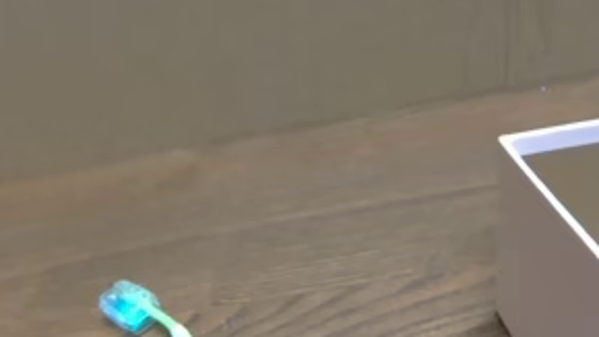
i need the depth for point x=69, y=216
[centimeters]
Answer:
About 53.8 centimetres.
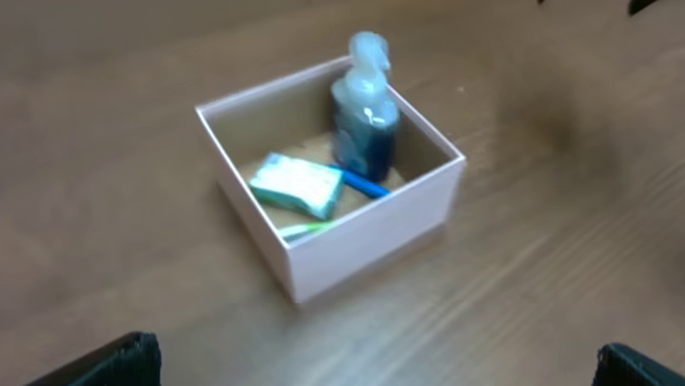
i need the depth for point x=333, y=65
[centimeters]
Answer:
About 50.3 centimetres.
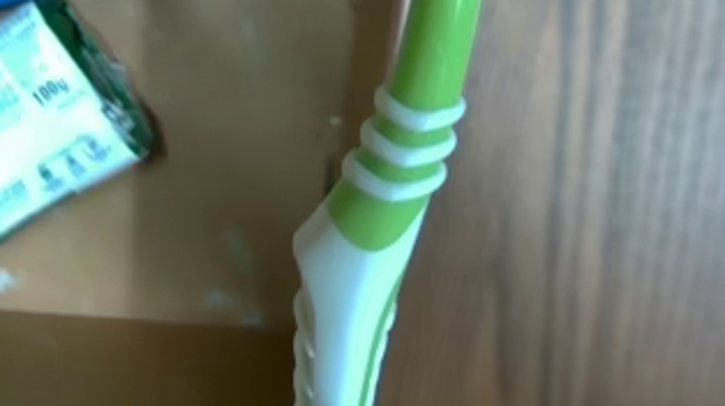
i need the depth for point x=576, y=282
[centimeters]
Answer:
About 29.2 centimetres.
